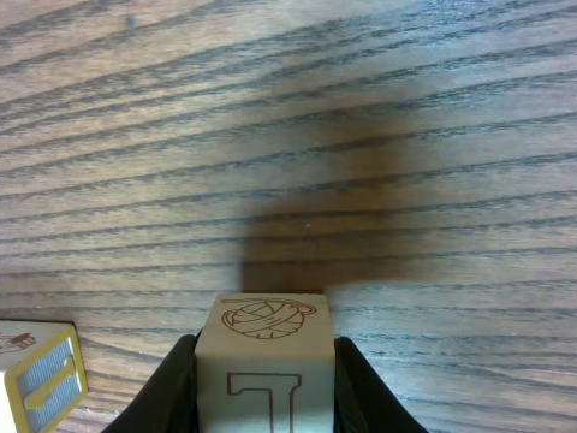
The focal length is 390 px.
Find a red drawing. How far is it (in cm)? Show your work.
Location: (271, 318)
Opposite edges: (222, 318), (303, 318)
Size in pixels = 303 - 222 = 81 px
Actual size ~ 2.0 cm
Distance from the camera = focal length * actual size / size in pixels = 390 * 2.0 / 81 = 9.6 cm
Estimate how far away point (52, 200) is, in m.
0.130
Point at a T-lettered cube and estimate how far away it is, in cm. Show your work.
Location: (265, 353)
Opposite edges: (197, 363), (334, 363)
Size in pixels = 334 - 197 = 137 px
Actual size ~ 2.8 cm
Distance from the camera = focal length * actual size / size in pixels = 390 * 2.8 / 137 = 8.0 cm
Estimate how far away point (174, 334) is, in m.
0.132
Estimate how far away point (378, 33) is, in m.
0.098
